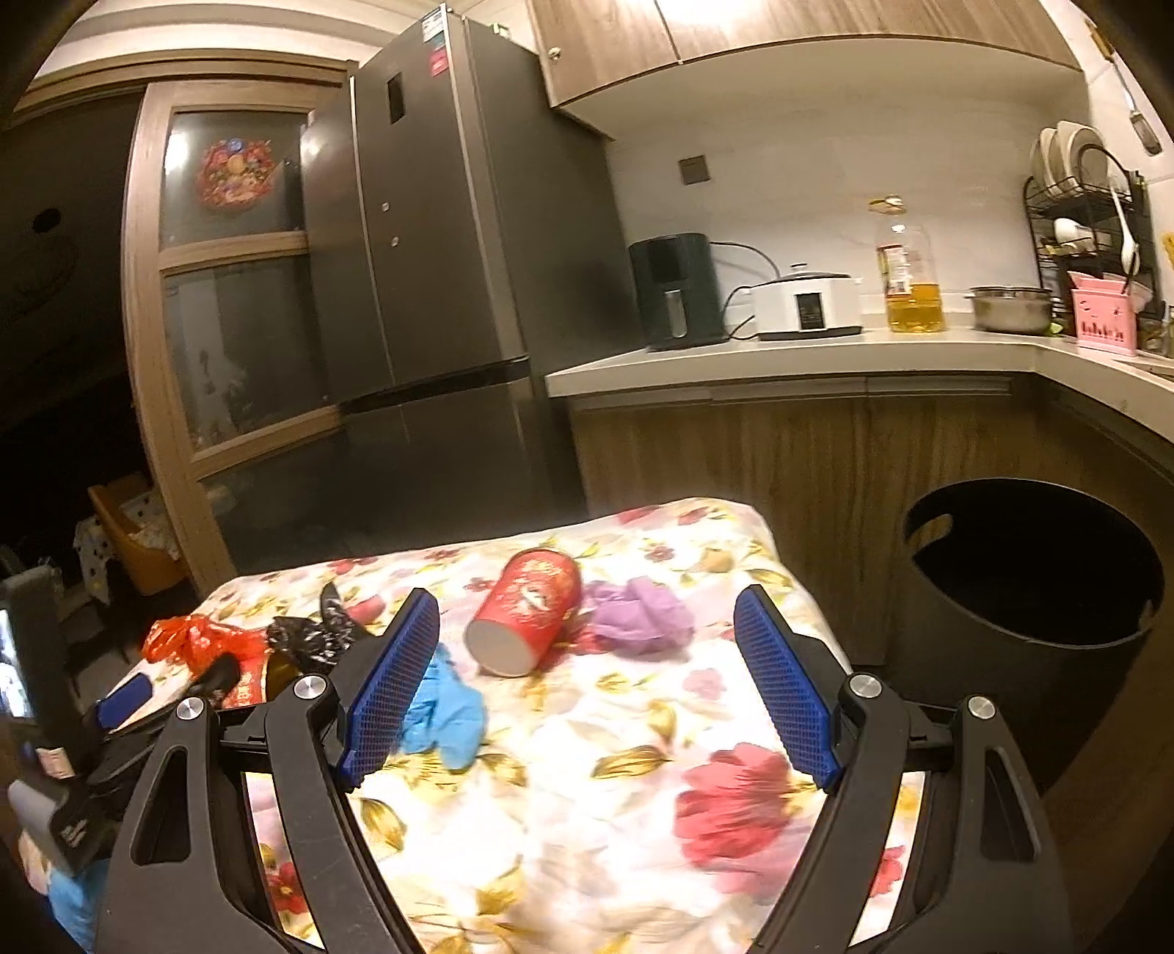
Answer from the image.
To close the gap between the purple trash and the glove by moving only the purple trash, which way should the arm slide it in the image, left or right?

left

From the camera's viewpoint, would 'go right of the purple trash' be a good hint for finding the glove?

no

